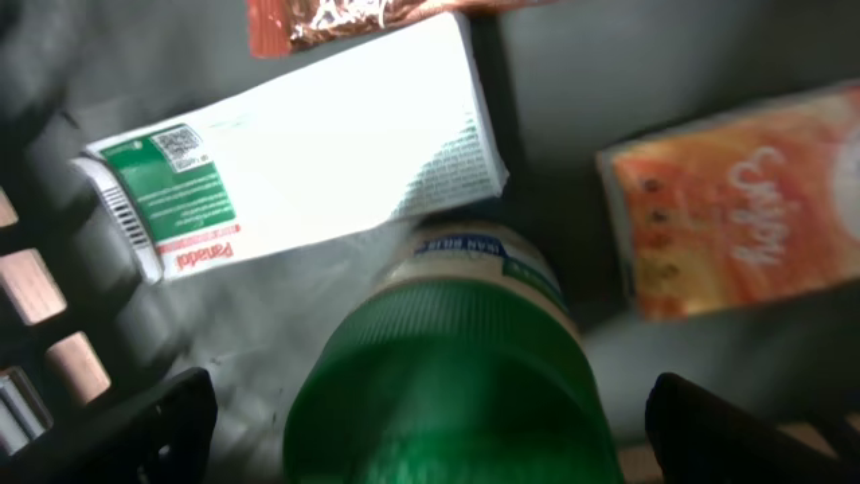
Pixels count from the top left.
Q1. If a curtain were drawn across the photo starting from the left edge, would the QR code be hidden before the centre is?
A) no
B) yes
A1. B

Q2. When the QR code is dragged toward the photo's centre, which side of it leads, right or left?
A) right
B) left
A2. A

